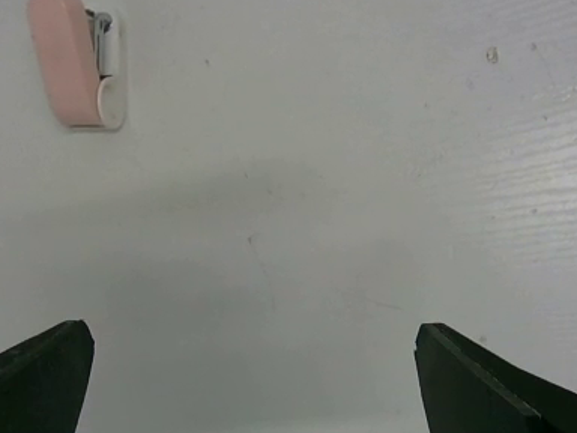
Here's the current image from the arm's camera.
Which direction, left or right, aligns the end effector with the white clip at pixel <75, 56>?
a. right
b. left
b

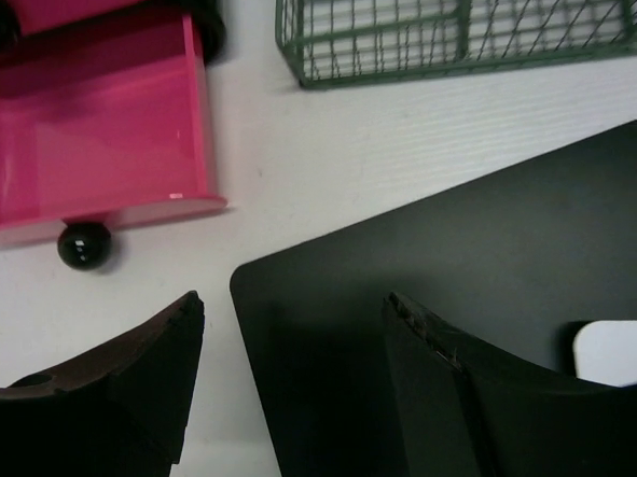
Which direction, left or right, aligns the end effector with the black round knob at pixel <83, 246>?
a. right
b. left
b

